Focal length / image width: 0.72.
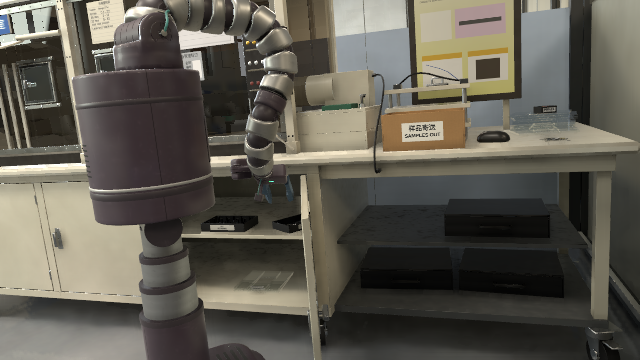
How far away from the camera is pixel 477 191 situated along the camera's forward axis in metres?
2.770

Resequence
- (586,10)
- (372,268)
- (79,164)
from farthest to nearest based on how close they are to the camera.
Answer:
(586,10), (79,164), (372,268)

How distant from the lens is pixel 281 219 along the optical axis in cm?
188.9

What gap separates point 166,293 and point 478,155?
0.976 meters

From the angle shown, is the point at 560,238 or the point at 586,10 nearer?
the point at 560,238

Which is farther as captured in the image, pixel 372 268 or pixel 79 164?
pixel 79 164

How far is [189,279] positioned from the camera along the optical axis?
1190 millimetres

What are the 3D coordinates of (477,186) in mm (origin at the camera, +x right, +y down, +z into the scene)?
(942, 39, 2764)

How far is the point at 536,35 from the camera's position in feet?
8.273

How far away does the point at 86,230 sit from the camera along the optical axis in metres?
1.985

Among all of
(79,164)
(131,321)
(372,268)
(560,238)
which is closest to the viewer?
(560,238)

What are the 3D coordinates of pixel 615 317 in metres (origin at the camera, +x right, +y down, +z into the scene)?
(1.169, 0.544, 1.828)

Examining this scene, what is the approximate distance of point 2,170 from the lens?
203.4cm

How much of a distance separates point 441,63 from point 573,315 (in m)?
1.078

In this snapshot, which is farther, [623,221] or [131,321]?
[131,321]

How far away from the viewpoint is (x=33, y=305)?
2436 mm

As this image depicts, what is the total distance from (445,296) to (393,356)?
0.295 m

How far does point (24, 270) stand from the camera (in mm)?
2143

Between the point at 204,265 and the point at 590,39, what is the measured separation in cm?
231.4

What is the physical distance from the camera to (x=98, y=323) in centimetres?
215.8

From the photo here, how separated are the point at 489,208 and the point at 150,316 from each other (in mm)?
1254

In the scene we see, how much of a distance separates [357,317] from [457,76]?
111.2cm

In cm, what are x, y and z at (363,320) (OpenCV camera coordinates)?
(18.6, 60.0, 197.5)
